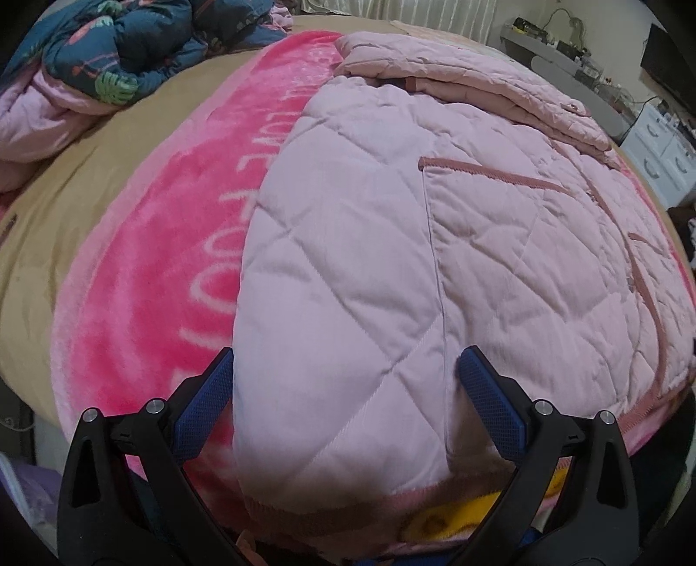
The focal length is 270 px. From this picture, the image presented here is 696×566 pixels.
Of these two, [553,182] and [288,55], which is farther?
[288,55]

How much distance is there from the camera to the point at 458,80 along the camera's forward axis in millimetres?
229

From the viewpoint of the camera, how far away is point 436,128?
0.592ft

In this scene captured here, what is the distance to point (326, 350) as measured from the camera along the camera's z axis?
0.090 meters

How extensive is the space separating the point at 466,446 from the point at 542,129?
0.385m

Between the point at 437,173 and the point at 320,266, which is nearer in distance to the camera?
the point at 320,266

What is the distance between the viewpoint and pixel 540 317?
9.9cm

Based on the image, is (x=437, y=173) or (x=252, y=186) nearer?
(x=437, y=173)

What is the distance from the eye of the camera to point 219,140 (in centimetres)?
21.2

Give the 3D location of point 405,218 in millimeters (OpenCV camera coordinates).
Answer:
(27, -28, 124)

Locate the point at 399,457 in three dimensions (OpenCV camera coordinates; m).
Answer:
(0.018, 0.063, 0.077)

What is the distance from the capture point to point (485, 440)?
0.084m

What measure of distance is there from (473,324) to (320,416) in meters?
0.070

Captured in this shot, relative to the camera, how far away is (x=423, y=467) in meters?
0.080

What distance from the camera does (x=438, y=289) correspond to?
107 mm

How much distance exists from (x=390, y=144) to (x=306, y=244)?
9.6 cm

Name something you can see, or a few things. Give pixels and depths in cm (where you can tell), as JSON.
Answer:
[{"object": "pink blanket", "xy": [174, 227], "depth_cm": 15.1}, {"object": "dark blue floral quilt", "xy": [113, 48]}, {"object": "large pale pink quilted jacket", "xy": [391, 227], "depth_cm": 12.1}]

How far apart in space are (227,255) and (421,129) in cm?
16.3
